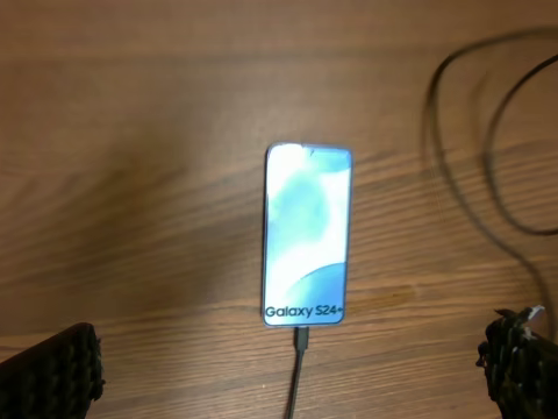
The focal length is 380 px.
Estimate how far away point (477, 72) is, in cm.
35.8
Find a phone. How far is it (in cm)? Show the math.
Position in the image: (308, 169)
Opposite edges: (302, 324), (310, 144)
Size in pixels = sqrt((310 - 302)^2 + (324 - 144)^2) = 180 px
Physical size ≈ 15.8 cm
Depth = focal length * physical size / size in pixels = 380 * 15.8 / 180 = 33.4 cm
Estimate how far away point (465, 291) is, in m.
0.377
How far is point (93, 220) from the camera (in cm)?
30.3
